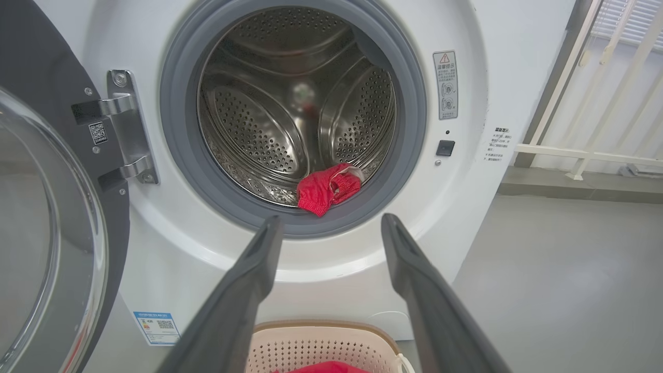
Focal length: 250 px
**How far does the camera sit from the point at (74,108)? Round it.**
22 cm

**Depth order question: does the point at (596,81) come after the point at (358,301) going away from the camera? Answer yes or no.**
Yes

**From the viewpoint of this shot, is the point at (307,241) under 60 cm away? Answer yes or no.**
Yes

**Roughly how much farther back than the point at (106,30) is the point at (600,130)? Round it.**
98 cm

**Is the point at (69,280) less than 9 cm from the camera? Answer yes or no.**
No

